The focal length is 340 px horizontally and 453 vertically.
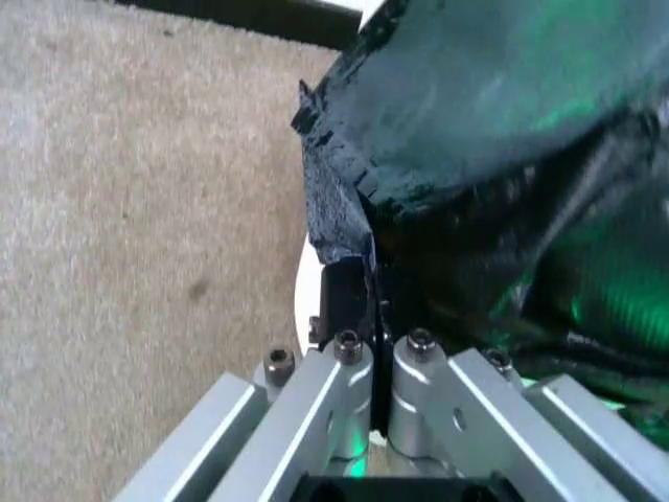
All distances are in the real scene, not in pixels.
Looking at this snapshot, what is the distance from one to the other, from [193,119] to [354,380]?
377 mm

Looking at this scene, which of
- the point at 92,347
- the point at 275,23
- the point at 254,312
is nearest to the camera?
the point at 92,347

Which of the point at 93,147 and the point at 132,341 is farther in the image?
the point at 93,147

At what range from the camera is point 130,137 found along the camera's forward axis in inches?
14.09

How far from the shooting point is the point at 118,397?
25.8 centimetres

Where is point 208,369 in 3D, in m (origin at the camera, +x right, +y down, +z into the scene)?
(-0.104, 0.076, 0.289)

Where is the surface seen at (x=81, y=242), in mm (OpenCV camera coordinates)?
(-220, -6, 297)

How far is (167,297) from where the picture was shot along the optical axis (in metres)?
0.30

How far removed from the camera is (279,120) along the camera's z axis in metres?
0.44

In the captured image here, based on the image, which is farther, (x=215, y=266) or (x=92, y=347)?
(x=215, y=266)

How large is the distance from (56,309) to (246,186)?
190 millimetres

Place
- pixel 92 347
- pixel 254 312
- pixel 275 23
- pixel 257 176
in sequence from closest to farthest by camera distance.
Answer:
pixel 92 347 → pixel 254 312 → pixel 257 176 → pixel 275 23

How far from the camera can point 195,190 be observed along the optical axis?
0.36 meters

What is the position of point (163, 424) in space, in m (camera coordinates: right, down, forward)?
(-0.129, 0.100, 0.260)

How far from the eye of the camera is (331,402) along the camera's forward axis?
7.8 centimetres

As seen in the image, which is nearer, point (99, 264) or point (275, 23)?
point (99, 264)

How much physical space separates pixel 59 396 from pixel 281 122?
311 mm

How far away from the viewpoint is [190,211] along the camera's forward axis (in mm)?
346

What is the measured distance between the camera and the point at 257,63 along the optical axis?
0.46 metres

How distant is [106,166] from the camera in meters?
0.34

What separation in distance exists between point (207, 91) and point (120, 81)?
0.09 meters

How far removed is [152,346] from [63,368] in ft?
0.20

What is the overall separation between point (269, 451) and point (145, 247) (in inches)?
11.79
